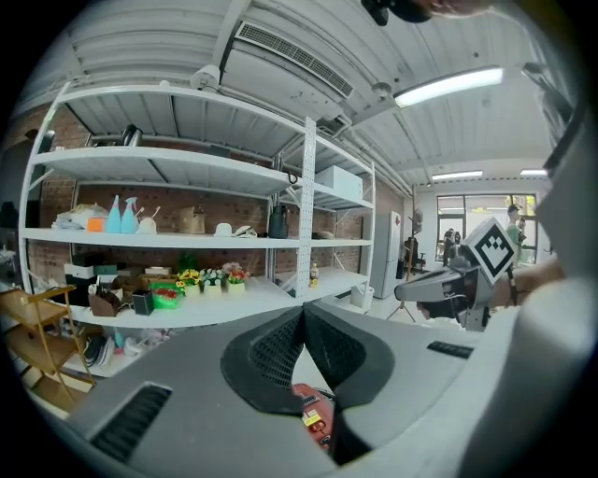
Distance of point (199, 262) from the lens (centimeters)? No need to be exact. Around 113 cm
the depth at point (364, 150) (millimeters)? Around 2095 mm
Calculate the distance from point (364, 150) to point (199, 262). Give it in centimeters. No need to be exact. Around 284 cm
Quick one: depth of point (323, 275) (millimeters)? Around 1599 mm
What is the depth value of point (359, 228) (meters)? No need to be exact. Around 2.59 m
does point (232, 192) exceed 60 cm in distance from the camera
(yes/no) Yes
